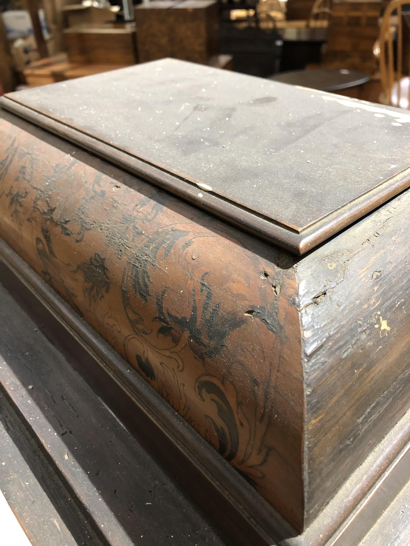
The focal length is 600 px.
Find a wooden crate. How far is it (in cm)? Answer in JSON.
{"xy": [101, 45], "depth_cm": 392.2}
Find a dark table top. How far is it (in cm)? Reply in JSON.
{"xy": [322, 79], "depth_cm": 315.1}
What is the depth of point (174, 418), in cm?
159.1
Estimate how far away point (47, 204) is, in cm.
175.7
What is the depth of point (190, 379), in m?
1.51
